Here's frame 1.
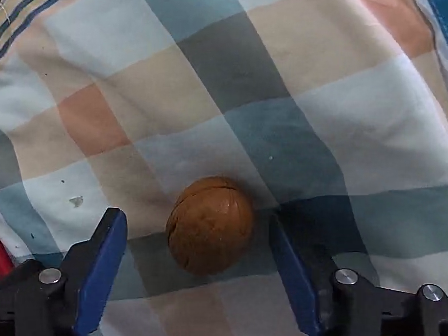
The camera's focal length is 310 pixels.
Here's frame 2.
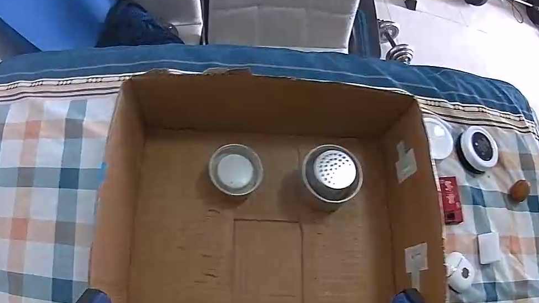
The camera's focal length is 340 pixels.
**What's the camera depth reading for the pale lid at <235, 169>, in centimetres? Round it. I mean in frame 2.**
Close to 39 centimeters.

